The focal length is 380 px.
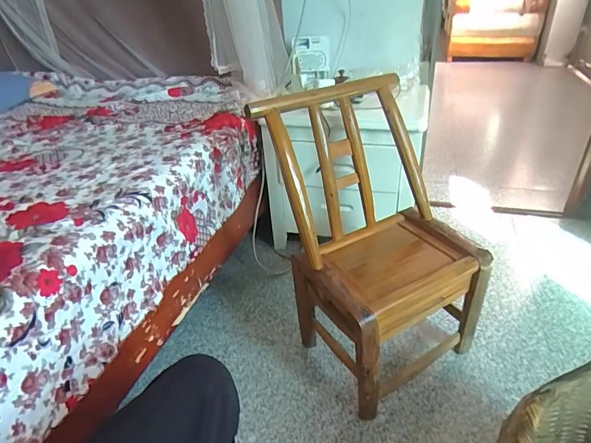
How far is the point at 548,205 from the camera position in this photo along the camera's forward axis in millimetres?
1592

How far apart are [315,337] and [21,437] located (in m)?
0.661

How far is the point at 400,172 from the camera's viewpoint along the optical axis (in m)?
1.128

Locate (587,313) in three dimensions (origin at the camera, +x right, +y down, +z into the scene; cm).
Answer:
(82.8, 26.2, 107.9)

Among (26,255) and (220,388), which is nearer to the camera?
(220,388)

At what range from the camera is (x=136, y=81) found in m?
1.450

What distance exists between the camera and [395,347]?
3.327 ft

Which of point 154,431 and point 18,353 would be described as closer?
point 154,431

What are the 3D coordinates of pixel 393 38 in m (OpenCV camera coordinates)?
(0.363, -0.679, 1.414)

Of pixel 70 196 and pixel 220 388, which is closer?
pixel 220 388

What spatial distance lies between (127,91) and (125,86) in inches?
2.59

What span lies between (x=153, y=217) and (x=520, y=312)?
39.99 inches

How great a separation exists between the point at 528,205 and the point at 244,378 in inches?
53.33

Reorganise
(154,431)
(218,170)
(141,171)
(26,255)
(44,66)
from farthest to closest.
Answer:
(44,66), (218,170), (141,171), (26,255), (154,431)

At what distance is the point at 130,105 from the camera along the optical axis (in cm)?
130.2

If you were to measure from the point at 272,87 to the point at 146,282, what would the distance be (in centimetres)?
76.4

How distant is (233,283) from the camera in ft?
4.168

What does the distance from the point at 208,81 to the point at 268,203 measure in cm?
48.5

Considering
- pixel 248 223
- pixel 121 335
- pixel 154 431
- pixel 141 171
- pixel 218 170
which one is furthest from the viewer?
pixel 248 223

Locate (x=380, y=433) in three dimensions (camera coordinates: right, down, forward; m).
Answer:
(0.183, 0.457, 0.823)

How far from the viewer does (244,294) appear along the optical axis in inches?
48.52

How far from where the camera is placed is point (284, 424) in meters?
0.852

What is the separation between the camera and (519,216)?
1522 millimetres
